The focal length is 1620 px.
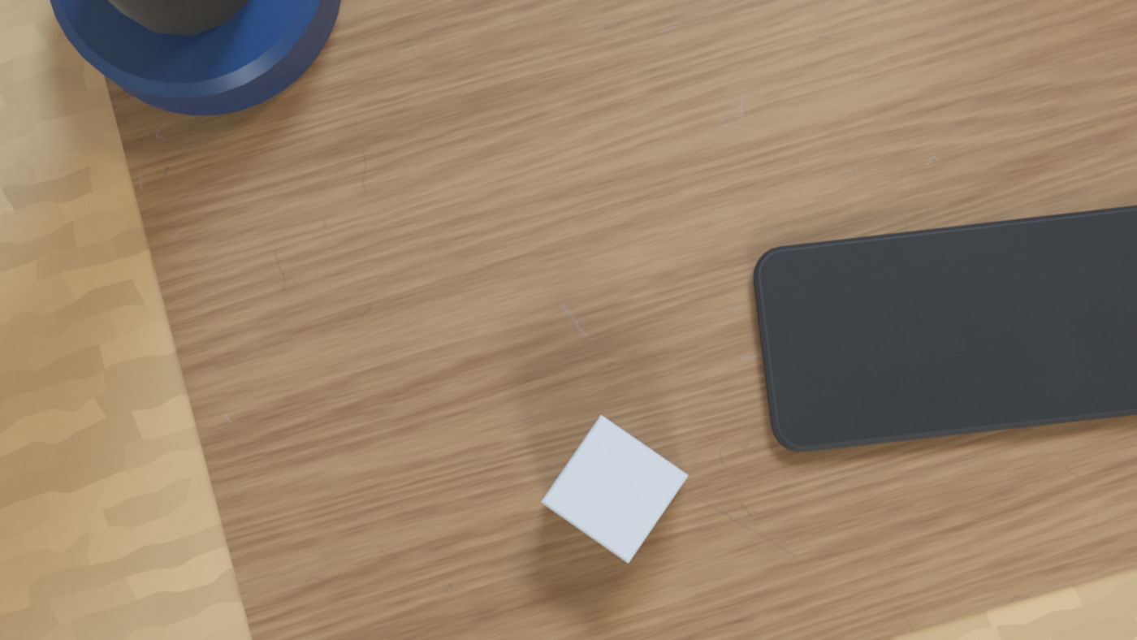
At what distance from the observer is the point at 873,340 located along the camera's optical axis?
54.9cm

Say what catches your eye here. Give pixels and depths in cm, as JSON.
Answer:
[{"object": "block", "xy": [614, 489], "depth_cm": 52.2}]

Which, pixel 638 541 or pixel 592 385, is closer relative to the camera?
pixel 638 541

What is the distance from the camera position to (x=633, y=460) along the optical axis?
52.2 cm

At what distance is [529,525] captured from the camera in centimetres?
55.6

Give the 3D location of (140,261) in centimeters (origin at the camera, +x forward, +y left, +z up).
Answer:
(57.1, 15.0, 2.0)

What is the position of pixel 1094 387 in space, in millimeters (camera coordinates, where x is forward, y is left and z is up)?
(544, -176, -22)

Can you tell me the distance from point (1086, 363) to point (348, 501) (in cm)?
25.4

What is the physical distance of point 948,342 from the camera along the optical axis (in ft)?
1.797

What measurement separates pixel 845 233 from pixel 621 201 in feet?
0.256

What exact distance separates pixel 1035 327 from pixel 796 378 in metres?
0.082

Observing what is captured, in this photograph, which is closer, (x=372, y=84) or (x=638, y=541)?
(x=638, y=541)

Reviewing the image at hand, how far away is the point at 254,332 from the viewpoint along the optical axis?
56.6 centimetres

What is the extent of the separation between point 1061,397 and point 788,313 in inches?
3.74

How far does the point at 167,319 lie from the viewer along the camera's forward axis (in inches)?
22.38

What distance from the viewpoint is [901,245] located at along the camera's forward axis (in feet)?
1.809

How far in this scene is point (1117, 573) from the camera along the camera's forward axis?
54.7 cm
